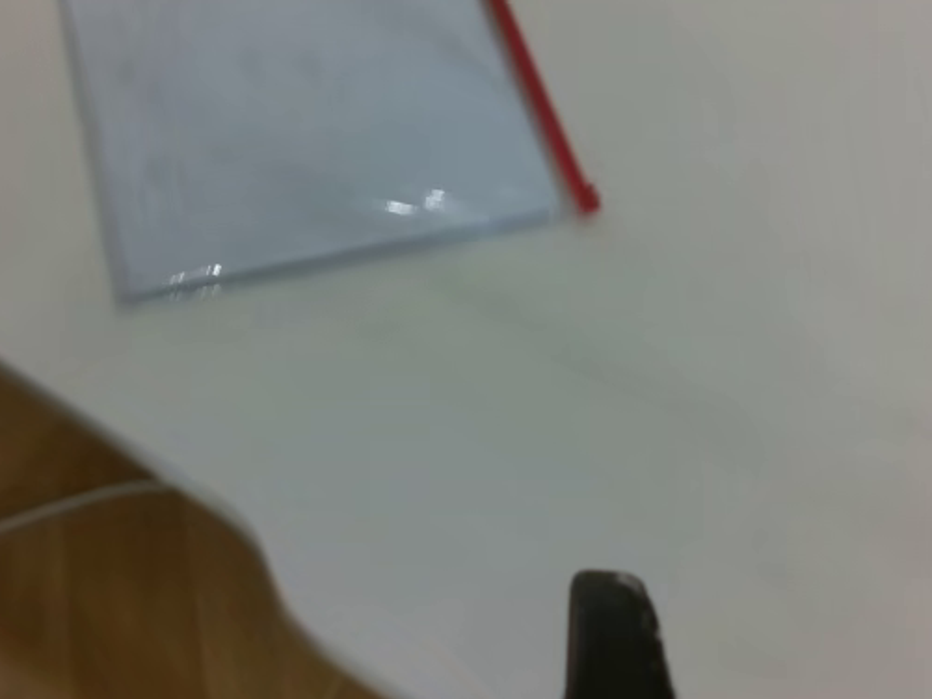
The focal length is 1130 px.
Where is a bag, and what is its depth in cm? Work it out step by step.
Pixel: (281, 90)
Edges: (78, 95), (511, 13)
Span in pixels = sqrt((511 - 78)^2 + (95 - 13)^2) = 441 px
Real span ≈ 23.3 cm
Depth = focal length * real span / span in pixels = 1130 * 23.3 / 441 = 59.7 cm
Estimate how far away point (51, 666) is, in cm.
116.9
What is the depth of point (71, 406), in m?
0.494
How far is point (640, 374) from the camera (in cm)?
52.6
